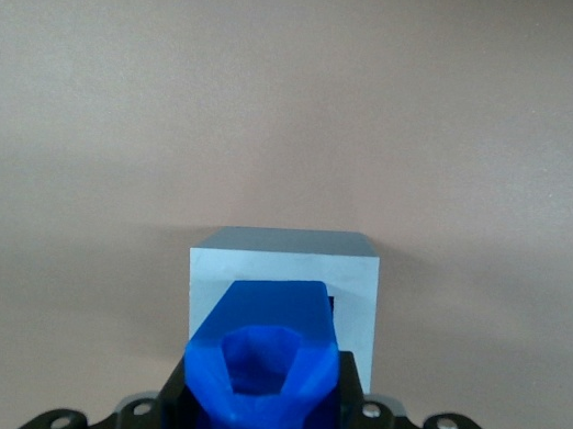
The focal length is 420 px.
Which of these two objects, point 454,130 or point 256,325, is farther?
point 454,130

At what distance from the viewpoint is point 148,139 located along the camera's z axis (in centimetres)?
27.7

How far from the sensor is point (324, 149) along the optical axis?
0.893 feet

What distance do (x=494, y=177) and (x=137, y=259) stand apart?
24.1cm

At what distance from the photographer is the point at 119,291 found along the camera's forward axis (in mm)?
289

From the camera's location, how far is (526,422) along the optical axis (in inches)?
11.20

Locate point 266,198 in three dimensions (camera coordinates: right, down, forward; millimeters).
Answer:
(-13, -11, 277)

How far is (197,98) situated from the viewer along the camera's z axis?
0.273 m

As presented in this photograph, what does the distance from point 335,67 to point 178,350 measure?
21.5cm

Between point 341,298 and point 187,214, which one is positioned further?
point 187,214

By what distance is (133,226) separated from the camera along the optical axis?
0.931 feet

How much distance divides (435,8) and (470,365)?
23.6 cm

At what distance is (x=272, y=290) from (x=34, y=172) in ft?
0.636

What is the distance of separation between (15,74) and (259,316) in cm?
23.9

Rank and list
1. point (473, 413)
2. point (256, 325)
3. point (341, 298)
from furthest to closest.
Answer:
1. point (473, 413)
2. point (341, 298)
3. point (256, 325)

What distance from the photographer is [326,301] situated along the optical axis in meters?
0.183

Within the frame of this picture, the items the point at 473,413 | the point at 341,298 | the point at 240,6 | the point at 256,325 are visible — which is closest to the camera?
the point at 256,325

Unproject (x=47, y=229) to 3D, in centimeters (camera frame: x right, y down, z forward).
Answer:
(-16.0, 1.0, 28.7)

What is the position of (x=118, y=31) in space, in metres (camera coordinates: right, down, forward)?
(-0.107, -0.116, 0.271)

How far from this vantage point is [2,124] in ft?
0.921

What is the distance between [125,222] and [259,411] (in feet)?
0.645

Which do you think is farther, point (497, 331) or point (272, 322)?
point (497, 331)

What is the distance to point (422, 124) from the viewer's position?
268mm
